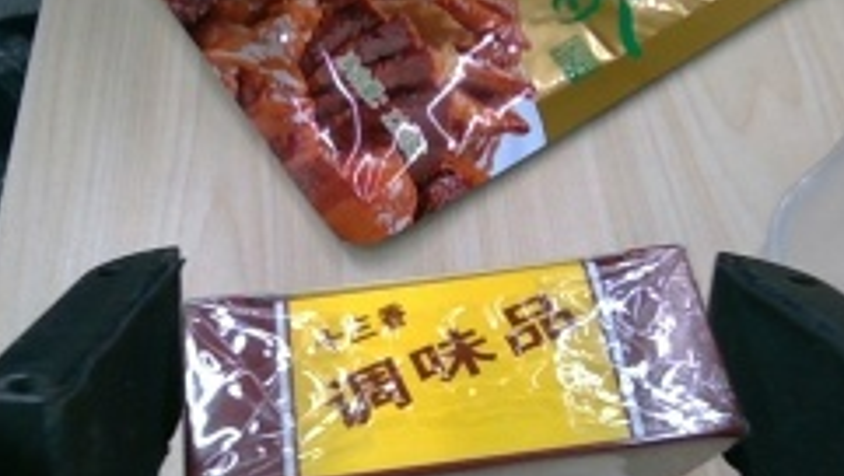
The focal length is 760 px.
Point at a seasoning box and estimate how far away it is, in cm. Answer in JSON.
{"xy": [436, 421], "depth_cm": 7.1}
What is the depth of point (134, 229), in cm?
23.1
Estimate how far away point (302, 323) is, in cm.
7.2
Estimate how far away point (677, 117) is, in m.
0.25
